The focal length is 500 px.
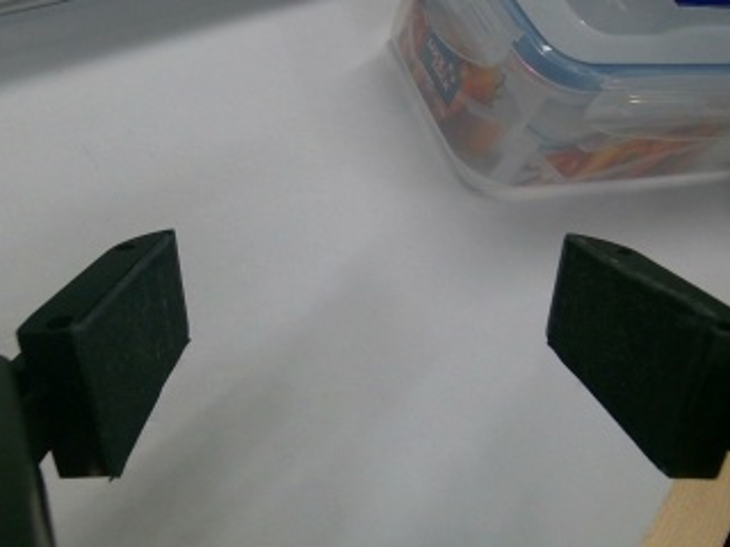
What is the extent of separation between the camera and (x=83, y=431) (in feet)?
0.233

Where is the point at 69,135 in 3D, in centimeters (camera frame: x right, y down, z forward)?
(-10.9, -5.1, 17.5)

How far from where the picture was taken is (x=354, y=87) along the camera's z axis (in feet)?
0.769

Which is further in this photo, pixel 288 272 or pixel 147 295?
pixel 288 272

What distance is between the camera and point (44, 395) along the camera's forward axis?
6.9cm

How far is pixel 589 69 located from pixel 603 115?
0.023m

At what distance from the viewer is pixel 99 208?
6.41 inches

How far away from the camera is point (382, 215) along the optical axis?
198mm

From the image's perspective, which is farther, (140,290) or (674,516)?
(674,516)

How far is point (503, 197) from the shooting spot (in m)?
0.224

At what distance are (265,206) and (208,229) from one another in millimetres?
24

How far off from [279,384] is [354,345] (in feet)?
0.093

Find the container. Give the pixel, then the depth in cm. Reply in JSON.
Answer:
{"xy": [607, 94], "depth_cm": 16.5}

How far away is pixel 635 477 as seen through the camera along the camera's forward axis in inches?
6.62

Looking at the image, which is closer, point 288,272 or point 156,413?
point 156,413

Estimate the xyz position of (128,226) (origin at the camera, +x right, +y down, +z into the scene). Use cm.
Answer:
(-8.0, -1.6, 16.3)

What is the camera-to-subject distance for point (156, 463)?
0.128 m

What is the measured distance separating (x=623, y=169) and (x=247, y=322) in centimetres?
19.1
